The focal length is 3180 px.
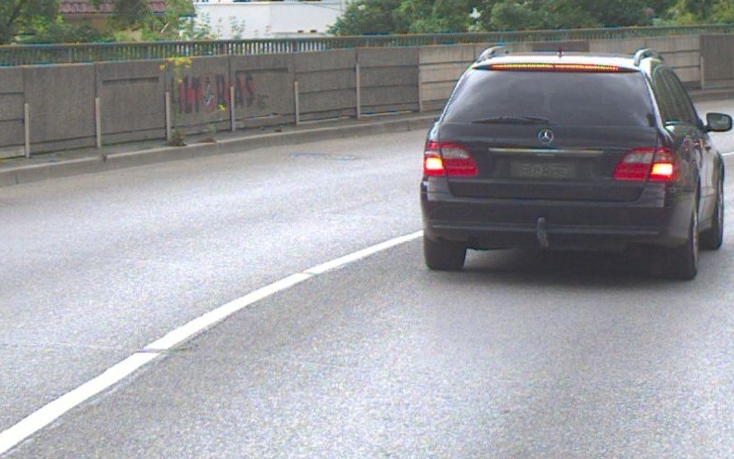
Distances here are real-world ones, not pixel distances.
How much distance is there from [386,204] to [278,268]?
7.13 metres

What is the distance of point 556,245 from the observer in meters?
19.8

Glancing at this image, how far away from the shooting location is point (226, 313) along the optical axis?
17943mm

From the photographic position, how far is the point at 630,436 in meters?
12.9

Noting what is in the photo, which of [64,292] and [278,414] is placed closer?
[278,414]

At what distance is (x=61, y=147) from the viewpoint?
30910mm

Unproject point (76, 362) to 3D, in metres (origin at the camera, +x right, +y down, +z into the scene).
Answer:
(-1.39, 0.63, 15.14)

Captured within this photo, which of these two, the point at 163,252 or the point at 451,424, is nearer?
the point at 451,424

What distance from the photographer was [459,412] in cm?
1362

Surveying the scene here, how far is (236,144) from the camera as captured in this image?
3467cm

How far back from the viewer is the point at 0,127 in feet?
96.1

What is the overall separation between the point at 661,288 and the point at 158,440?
8428 millimetres

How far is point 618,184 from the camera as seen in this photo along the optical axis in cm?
1960

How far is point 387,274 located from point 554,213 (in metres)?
1.61

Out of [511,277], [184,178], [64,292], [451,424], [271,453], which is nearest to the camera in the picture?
[271,453]

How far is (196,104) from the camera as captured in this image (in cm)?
3486

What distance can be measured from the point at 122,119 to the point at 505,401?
18.9 meters

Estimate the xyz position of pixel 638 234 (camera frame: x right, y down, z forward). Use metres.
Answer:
(1.68, 0.03, 19.67)

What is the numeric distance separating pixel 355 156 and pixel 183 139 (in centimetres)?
218

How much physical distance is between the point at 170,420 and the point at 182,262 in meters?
8.28

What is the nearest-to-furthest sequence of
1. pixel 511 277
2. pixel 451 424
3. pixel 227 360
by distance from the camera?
pixel 451 424
pixel 227 360
pixel 511 277

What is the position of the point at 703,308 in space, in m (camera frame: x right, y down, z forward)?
(1.99, 0.46, 18.78)

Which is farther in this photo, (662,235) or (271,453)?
(662,235)
